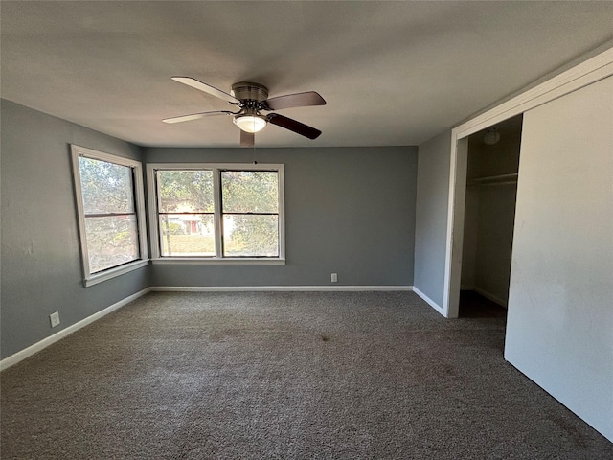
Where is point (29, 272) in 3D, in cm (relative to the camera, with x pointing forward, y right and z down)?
(247, -257, 39)

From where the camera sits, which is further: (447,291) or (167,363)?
(447,291)

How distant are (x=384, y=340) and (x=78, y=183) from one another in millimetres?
3715

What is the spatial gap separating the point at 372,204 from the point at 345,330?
2.05m

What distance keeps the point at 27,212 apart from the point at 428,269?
4572mm

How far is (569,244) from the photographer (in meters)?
1.78

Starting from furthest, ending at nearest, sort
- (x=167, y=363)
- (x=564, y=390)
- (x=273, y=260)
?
(x=273, y=260)
(x=167, y=363)
(x=564, y=390)

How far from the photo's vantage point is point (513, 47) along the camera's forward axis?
60.7 inches

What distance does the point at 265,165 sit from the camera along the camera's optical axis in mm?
4164

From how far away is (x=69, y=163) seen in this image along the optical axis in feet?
9.40

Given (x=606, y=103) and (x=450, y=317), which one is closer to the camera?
(x=606, y=103)

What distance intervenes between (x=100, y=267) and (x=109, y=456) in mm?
2530

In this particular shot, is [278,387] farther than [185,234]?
No

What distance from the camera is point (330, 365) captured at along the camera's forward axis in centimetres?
232

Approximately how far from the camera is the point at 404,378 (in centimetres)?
215

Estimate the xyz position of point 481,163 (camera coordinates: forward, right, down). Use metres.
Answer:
(4.13, 2.71, -1.03)

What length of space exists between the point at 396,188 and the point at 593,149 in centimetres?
258

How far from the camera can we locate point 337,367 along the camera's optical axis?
2.29 metres

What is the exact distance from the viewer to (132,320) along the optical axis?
3229mm

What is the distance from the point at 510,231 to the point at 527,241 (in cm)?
179

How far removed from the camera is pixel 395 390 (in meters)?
2.00

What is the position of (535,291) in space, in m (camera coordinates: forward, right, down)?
(2.06, 1.78, 0.48)

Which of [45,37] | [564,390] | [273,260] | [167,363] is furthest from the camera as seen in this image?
[273,260]
